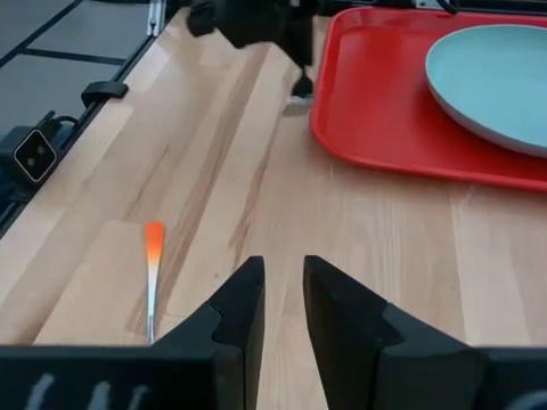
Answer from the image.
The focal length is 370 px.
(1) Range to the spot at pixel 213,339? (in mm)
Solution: 59
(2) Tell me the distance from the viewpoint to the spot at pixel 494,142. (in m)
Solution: 0.398
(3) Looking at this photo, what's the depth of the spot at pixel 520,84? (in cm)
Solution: 48.4
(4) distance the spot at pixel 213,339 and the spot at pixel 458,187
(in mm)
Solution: 378
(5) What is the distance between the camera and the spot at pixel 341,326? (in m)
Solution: 0.075
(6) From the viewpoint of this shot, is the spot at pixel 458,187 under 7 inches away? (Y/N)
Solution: N
